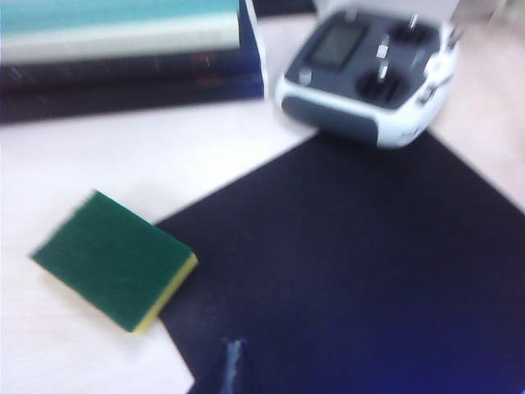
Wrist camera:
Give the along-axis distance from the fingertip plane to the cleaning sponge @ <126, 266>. 6.0in
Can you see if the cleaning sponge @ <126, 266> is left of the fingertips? Yes
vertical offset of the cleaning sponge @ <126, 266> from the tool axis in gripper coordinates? Down: 3.9in
